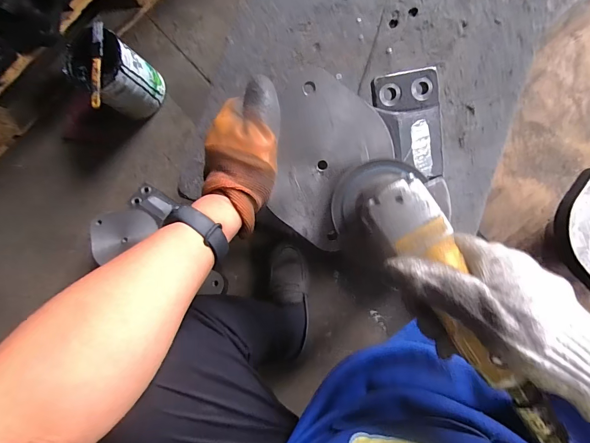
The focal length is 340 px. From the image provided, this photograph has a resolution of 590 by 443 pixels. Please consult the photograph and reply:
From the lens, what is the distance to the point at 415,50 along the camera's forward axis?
40.0cm

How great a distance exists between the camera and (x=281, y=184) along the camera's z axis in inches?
12.90

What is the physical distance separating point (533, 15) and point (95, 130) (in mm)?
834

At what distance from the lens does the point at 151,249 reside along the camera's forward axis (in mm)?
250

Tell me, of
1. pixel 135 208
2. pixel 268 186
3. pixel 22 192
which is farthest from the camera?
pixel 22 192

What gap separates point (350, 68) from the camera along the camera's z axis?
41.0cm

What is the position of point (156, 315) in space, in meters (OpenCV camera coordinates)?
(-0.095, 0.065, 0.234)

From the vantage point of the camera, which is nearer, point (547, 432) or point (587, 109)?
point (547, 432)

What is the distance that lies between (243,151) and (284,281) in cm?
42.3

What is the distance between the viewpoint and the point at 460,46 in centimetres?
39.2

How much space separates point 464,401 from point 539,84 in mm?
495

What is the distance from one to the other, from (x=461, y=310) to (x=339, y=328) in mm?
515

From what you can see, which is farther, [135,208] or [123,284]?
[135,208]

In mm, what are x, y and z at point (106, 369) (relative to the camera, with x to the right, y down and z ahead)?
(-112, 88, 202)

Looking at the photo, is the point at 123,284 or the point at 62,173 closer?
the point at 123,284

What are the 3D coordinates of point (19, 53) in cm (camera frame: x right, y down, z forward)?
(-55.5, -33.8, 68.7)

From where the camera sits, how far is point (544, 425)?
23.8cm

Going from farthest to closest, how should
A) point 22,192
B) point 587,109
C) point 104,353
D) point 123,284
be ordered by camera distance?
point 22,192 → point 587,109 → point 123,284 → point 104,353

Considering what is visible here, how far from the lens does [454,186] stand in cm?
38.4

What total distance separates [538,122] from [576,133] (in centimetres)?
5.6

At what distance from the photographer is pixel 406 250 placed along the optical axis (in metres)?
0.24

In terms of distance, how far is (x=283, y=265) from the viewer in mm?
683

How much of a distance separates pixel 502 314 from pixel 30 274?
969mm
